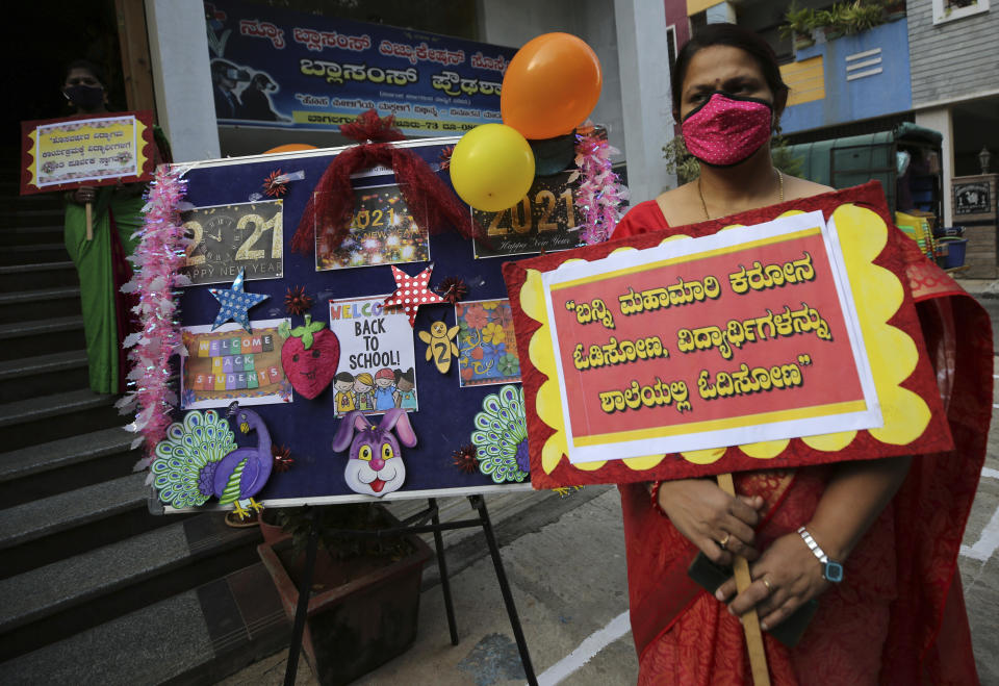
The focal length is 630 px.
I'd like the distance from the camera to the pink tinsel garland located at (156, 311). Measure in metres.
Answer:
Estimated at 1.49m.
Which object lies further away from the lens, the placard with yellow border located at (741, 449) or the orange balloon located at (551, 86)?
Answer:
The orange balloon, by depth.
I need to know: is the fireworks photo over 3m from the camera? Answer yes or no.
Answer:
no
